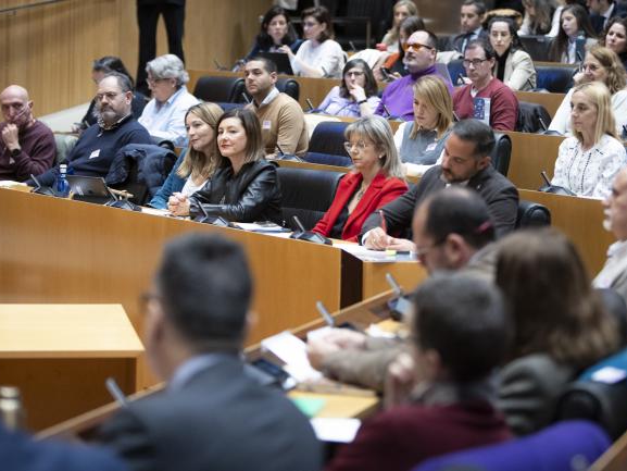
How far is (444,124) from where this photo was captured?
34.3 ft

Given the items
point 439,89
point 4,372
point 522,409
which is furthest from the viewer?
point 439,89

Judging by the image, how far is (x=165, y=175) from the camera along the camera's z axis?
1073 centimetres

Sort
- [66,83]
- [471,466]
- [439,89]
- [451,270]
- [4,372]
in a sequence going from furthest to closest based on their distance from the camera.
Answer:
1. [66,83]
2. [439,89]
3. [4,372]
4. [451,270]
5. [471,466]

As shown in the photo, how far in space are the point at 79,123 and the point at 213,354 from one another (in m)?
12.4

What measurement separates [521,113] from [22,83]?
16.6 ft

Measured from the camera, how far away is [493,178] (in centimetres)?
769

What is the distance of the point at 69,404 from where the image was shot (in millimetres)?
6989

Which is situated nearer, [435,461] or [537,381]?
[435,461]

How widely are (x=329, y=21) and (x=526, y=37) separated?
169 cm

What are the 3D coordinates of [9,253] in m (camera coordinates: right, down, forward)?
(-1.49, 0.09, 9.83)

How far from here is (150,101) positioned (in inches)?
525

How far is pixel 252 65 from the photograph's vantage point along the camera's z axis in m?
12.4

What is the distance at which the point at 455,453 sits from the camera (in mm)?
3324

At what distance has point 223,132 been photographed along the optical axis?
369 inches

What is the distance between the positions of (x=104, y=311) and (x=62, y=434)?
4.04 meters

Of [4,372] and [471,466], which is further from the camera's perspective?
[4,372]

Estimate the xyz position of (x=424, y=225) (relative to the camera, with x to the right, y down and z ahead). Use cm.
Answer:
(27, -2, 485)

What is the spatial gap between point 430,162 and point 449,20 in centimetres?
1097

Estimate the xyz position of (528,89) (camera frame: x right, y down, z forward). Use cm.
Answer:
(153, -103, 1431)

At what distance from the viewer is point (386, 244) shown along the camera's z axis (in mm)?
7528

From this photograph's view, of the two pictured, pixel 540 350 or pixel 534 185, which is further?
pixel 534 185

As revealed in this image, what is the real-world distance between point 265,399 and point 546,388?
1.00 m
